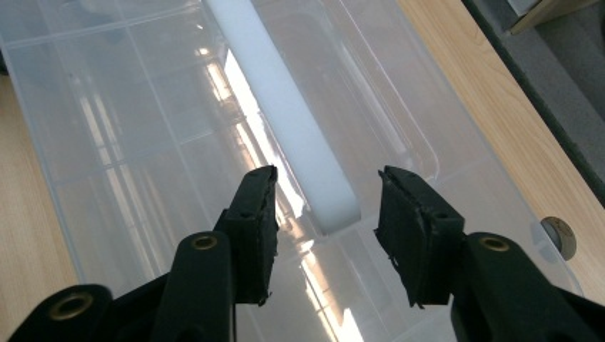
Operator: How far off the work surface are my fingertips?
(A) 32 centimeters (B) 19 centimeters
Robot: B
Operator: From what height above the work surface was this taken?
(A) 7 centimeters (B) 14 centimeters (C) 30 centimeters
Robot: C
